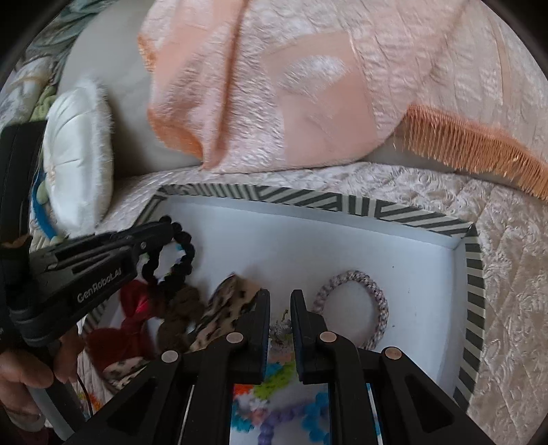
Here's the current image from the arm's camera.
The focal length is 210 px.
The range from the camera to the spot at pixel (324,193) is 0.15 m.
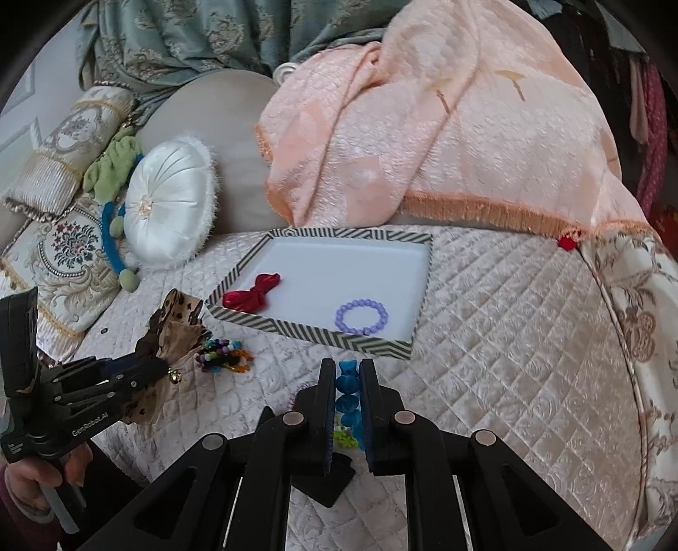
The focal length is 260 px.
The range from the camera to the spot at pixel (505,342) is 0.28 m.
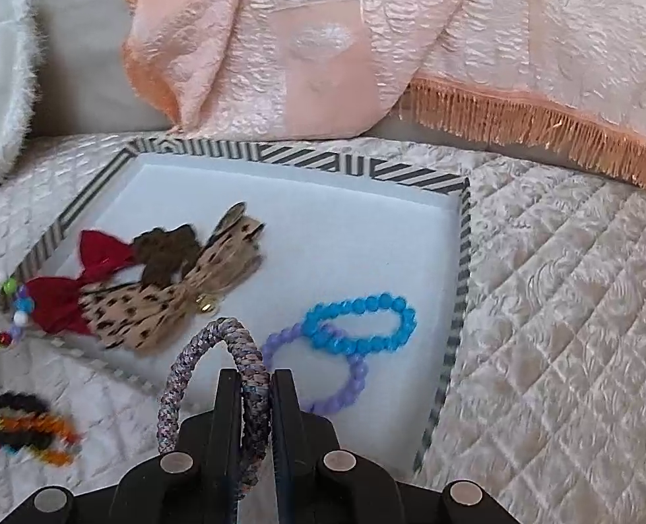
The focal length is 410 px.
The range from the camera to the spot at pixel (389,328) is 0.26 m.
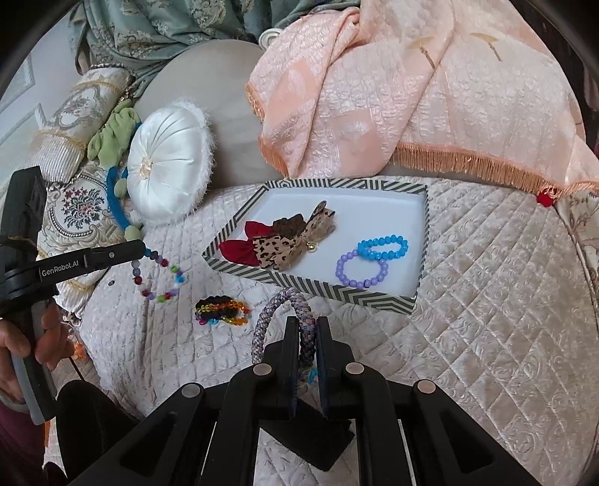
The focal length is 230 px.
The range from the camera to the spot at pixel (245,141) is 0.55 m.
